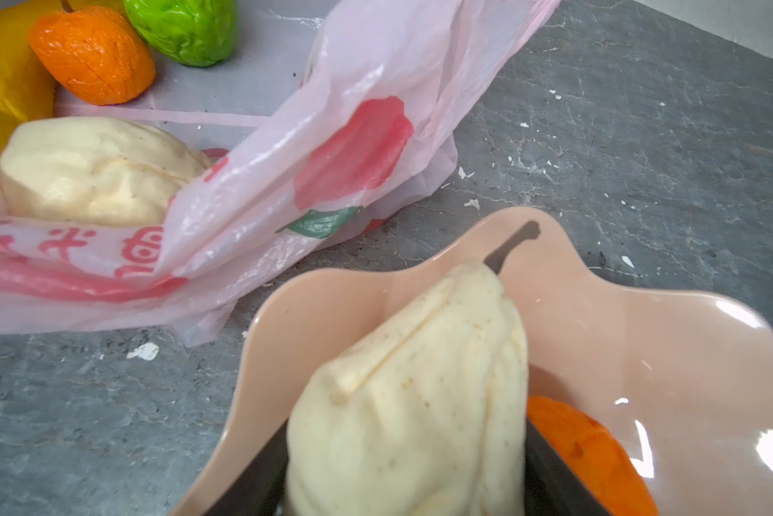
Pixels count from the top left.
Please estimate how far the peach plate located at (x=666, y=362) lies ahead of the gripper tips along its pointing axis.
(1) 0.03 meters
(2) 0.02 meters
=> 1
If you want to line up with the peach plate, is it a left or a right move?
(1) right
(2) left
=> 1
